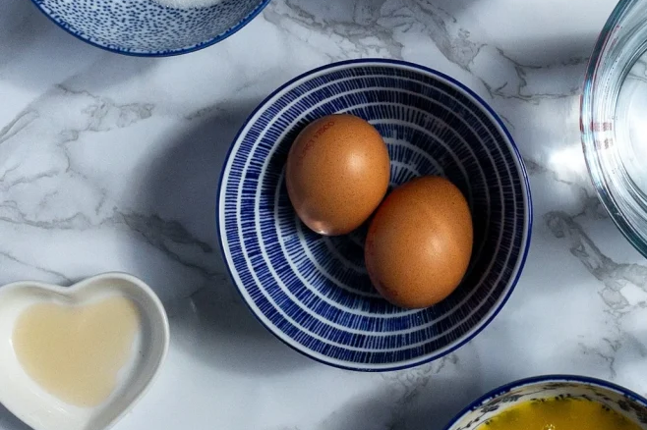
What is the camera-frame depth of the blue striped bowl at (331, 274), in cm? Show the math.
Edge pixels: (216, 215), (531, 215)
Physical size across the line of sight ≈ 13.8 cm
Size in pixels = 531 − 216 = 315 px
Focal length ≈ 1130 px
Depth = focal length × physical size / size in pixels = 1130 × 13.8 / 315 = 49.5 cm
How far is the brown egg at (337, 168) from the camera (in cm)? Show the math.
Edge pixels: (335, 114), (335, 236)
Physical size across the line of sight ≈ 5.0 cm
Size in pixels = 236 − 114 = 122 px
Depth = focal length × physical size / size in pixels = 1130 × 5.0 / 122 = 46.3 cm
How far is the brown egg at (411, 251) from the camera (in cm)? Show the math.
Edge pixels: (421, 177), (421, 309)
Physical size across the line of sight ≈ 5.4 cm
Size in pixels = 309 − 177 = 132 px
Depth = focal length × physical size / size in pixels = 1130 × 5.4 / 132 = 46.2 cm
